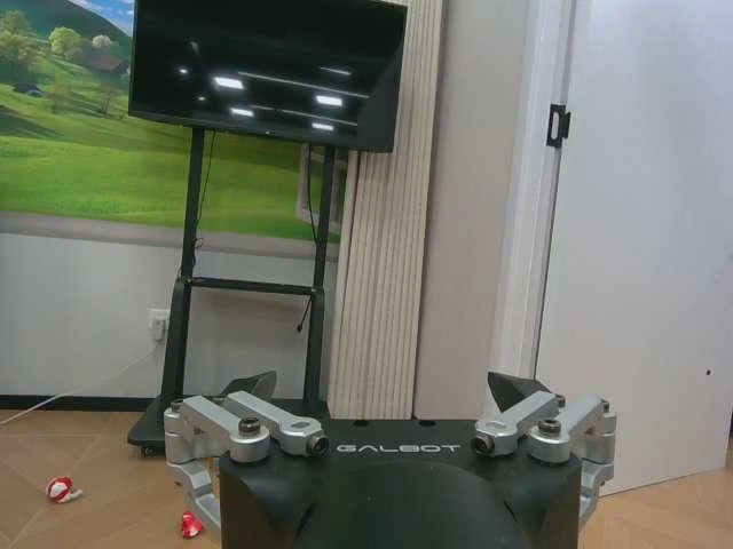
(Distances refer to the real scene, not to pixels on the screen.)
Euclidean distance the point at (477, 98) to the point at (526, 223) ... 1.9 feet
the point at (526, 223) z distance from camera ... 4.4 feet
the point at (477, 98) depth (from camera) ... 5.4 feet
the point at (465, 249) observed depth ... 5.4 feet
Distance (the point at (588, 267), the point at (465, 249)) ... 1.4 feet
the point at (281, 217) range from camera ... 6.4 feet
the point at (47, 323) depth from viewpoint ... 5.8 feet
